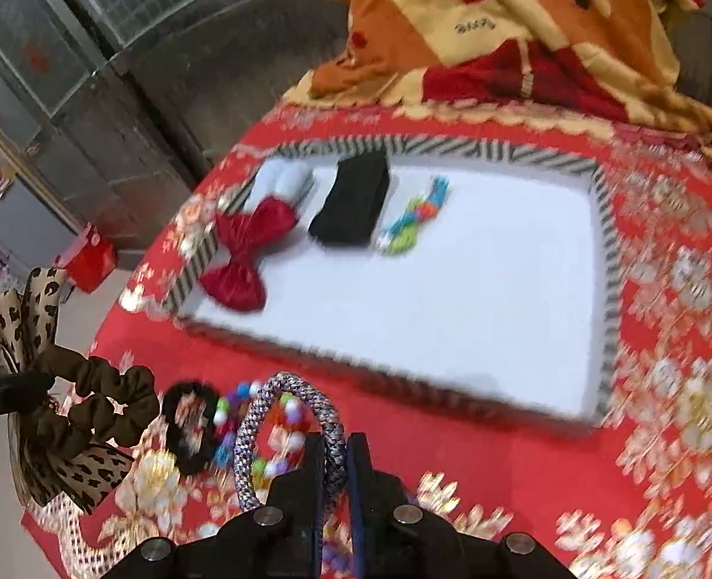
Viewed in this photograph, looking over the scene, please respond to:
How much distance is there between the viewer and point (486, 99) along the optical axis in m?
0.40

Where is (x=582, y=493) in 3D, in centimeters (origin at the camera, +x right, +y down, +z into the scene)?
(13.0, 10.5, 14.9)

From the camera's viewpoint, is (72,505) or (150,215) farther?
(150,215)

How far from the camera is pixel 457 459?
18.4 cm

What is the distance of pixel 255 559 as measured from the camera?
0.06 metres

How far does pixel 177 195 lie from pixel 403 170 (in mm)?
1250

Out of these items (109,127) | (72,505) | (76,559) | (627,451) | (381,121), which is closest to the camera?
(627,451)

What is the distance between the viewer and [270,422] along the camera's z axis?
22.6cm

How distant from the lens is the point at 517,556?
54mm

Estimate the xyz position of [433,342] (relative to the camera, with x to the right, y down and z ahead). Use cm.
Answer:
(5.1, 3.4, 23.1)

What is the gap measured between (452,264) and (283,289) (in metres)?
0.14

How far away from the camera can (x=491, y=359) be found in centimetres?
21.3

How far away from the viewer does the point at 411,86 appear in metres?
0.44

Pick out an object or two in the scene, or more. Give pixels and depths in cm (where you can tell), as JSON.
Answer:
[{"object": "folded orange blanket", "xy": [530, 11]}, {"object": "multicolour bead bracelet", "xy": [277, 441]}, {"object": "black scrunchie", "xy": [189, 429], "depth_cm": 23.8}]

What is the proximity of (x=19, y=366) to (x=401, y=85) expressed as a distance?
1.673 feet

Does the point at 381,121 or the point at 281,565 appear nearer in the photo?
the point at 281,565

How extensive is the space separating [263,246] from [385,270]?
127mm

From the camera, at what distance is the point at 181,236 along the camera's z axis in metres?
0.40
